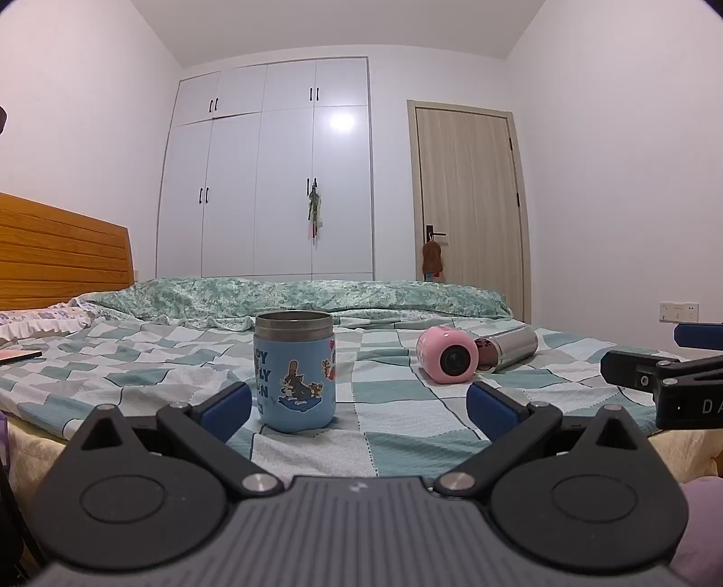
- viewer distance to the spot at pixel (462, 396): 0.39 m
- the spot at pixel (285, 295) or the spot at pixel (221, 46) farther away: the spot at pixel (221, 46)
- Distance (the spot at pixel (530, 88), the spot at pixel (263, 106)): 2.18 m
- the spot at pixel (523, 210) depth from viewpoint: 2.41 m
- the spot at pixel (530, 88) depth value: 2.07 m
